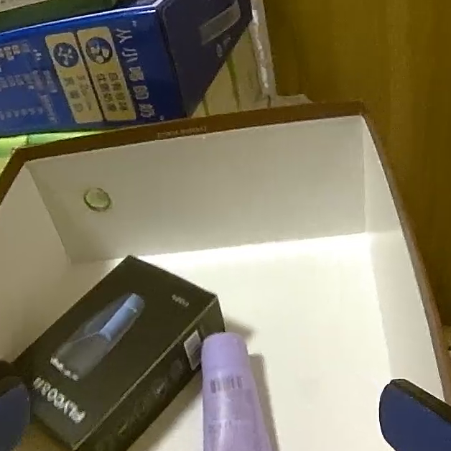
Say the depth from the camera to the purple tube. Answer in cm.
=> 28.5
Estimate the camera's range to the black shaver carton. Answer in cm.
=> 30.7
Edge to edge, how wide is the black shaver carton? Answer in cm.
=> 8.9
